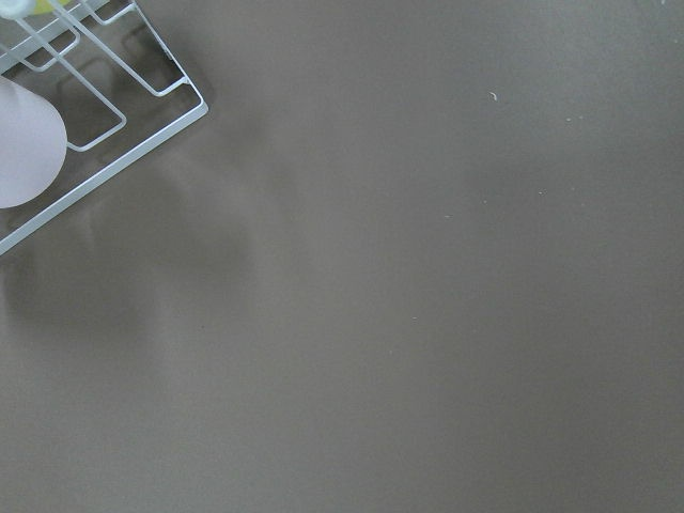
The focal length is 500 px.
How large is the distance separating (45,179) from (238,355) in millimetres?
172

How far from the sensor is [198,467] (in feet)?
1.176

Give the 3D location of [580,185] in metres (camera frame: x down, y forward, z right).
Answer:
(-0.057, 0.380, 0.182)

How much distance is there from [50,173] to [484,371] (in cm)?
31.6

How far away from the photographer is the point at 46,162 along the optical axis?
29.3 centimetres

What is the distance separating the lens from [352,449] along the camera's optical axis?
0.358 m

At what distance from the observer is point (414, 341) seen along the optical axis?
0.367 m

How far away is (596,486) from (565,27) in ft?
1.151

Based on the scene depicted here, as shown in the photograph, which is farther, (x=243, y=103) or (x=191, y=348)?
(x=243, y=103)

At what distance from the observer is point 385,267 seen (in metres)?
0.375

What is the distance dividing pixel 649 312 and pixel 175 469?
36.5cm

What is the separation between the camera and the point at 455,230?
377mm

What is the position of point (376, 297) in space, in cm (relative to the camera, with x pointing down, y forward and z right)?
(2.9, 37.2, 2.6)

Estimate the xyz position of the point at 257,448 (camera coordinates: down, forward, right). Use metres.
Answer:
(0.137, 0.359, -0.062)

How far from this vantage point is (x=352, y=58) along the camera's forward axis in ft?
1.300

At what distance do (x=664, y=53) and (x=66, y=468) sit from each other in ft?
1.824

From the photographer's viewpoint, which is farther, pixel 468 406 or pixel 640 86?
pixel 640 86

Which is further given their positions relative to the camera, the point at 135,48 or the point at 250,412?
the point at 135,48

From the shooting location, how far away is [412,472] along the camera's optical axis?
0.355 metres

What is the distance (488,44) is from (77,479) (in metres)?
0.454

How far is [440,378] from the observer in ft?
1.192
